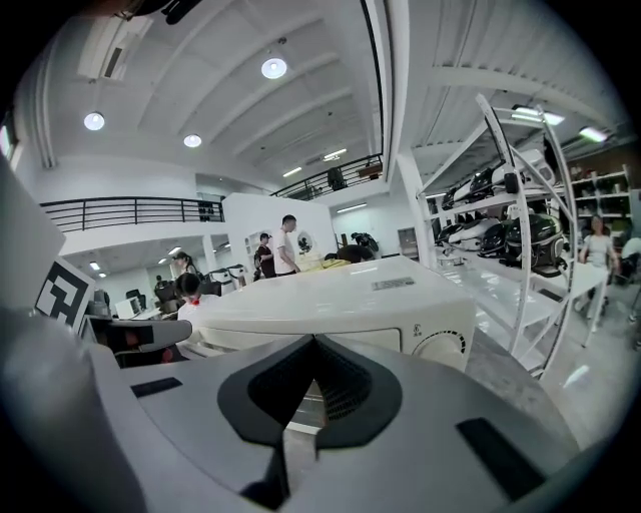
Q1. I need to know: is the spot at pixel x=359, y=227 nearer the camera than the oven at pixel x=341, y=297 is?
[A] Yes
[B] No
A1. B

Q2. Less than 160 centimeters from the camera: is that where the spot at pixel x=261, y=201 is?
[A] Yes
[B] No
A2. B

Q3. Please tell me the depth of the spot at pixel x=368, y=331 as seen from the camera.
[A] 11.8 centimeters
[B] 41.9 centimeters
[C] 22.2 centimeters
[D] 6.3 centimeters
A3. A

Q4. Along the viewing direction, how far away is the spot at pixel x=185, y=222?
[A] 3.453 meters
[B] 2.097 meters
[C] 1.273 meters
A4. A

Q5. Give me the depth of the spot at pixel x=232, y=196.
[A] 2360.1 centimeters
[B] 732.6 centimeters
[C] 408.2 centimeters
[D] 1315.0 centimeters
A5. C

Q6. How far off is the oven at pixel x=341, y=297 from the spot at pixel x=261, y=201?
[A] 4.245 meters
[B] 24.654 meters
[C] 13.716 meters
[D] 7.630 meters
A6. A

